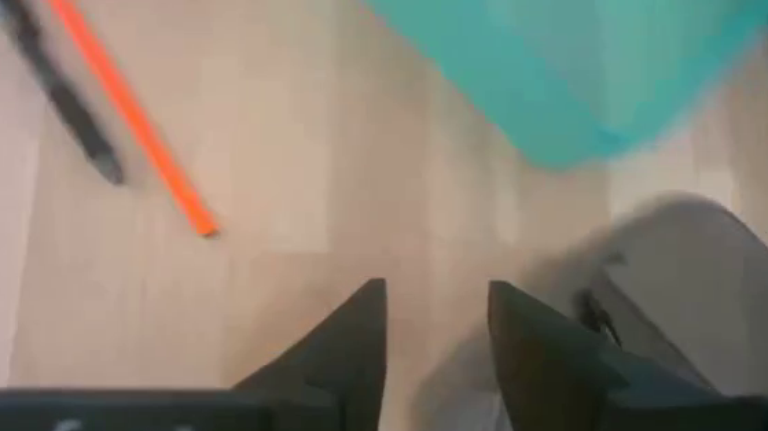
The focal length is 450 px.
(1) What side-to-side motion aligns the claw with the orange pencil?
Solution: left by 15.7cm
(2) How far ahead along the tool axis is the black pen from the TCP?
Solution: 11.5cm
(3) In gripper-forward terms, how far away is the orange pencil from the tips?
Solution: 14.1cm
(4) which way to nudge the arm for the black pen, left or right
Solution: left
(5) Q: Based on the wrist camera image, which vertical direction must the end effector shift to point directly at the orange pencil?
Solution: up
